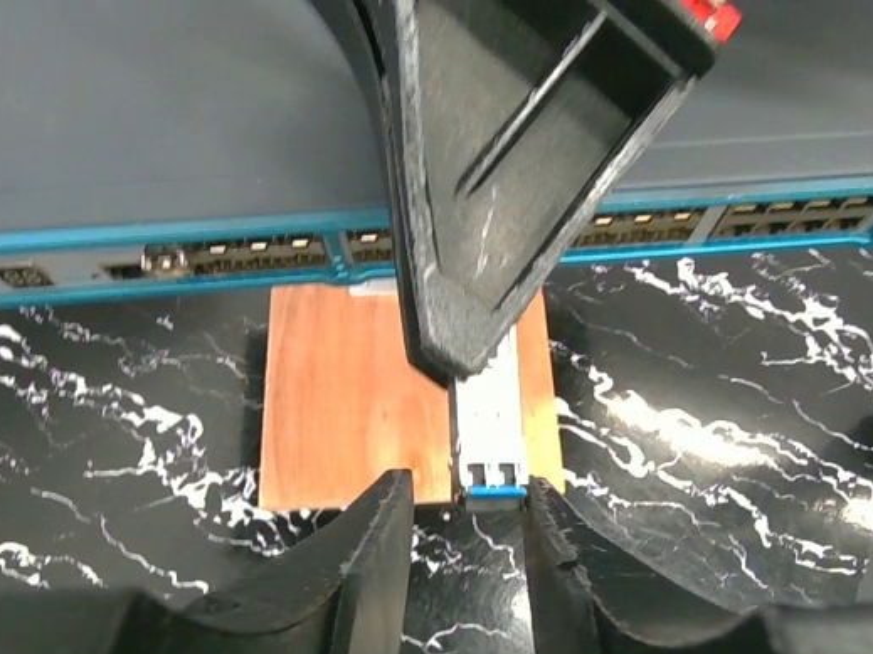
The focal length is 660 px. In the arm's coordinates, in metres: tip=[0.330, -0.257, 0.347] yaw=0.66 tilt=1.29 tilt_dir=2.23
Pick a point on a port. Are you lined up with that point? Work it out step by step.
Port: at (19, 276)
Going straight down, the gripper lands at: (466, 494)
Gap right in the picture ≈ -0.160 m
Gap up in the picture ≈ 0.091 m
Picture right, in the arm's axes = (cos(yaw), sin(yaw)) = (cos(0.66), sin(0.66)) = (0.790, 0.613)
Picture up, in the arm's axes = (-sin(yaw), cos(yaw)) = (-0.613, 0.790)
Move = gap right × picture right + gap up × picture up = -0.160 × (0.790, 0.613) + 0.091 × (-0.613, 0.790) = (-0.182, -0.026) m
Target = tip + move = (0.330, -0.257) + (-0.182, -0.026) = (0.148, -0.283) m
Length of the move = √((-0.182)² + (-0.026)²) = 0.184 m
Lined up (within 0.02 m)? 0.184 ≥ 0.02, so no
